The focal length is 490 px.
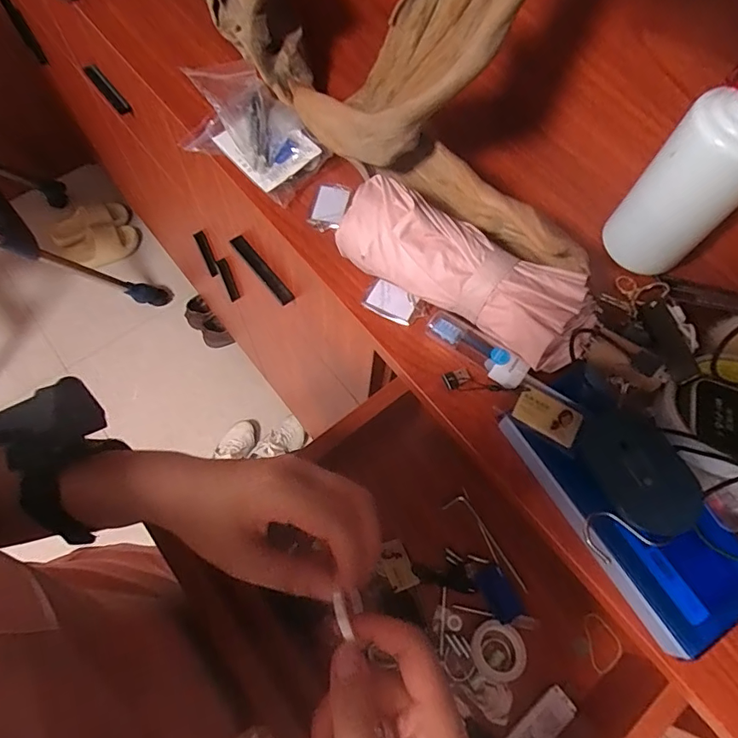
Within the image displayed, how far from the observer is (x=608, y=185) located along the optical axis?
495 mm

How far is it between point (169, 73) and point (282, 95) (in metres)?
0.160

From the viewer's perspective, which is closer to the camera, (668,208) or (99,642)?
(99,642)

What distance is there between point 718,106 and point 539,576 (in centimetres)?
44.4

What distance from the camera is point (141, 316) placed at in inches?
55.85

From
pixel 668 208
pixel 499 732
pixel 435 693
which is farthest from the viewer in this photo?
pixel 499 732

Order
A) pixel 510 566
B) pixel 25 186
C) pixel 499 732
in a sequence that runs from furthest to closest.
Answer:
1. pixel 25 186
2. pixel 510 566
3. pixel 499 732

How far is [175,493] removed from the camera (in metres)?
0.277

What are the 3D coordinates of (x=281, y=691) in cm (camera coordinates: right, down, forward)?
(-6.6, 24.4, 36.9)

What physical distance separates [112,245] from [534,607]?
143.5 cm

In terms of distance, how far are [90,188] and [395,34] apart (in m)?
1.411

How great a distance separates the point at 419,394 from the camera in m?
0.418

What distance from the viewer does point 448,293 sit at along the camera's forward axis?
0.398 meters

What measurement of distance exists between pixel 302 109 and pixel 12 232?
3.980 ft

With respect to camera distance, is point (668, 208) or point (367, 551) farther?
point (668, 208)

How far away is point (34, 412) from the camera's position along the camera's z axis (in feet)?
0.983

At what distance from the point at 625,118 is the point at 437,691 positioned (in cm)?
50.5

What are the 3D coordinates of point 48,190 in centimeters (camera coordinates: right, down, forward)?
(-92.1, -51.3, 140.0)

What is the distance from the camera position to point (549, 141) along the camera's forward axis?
51.3cm

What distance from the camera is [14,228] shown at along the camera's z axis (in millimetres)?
1283

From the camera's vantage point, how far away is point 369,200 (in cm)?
40.8

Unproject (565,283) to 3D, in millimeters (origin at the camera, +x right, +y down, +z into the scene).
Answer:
(155, -68, 385)

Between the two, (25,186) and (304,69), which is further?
(25,186)
